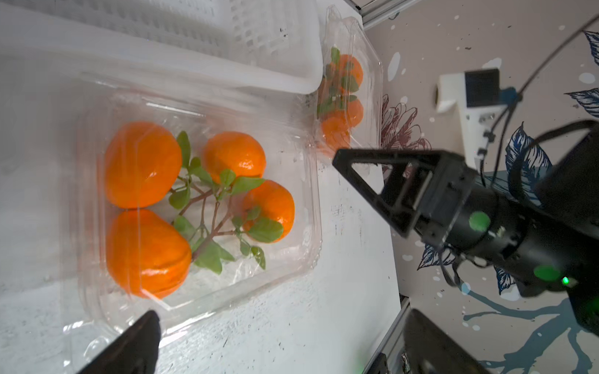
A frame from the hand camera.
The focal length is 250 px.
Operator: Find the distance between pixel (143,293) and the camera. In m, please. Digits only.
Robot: 0.153
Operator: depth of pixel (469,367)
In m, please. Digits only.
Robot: 0.071
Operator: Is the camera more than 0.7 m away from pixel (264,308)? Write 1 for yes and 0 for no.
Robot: 0
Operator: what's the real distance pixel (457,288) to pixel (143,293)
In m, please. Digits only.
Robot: 0.692
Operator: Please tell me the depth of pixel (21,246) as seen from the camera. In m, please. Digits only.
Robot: 0.145
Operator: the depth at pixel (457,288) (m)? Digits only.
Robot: 0.629
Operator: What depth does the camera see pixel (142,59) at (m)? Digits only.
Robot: 0.116
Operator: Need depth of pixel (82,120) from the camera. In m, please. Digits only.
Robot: 0.173
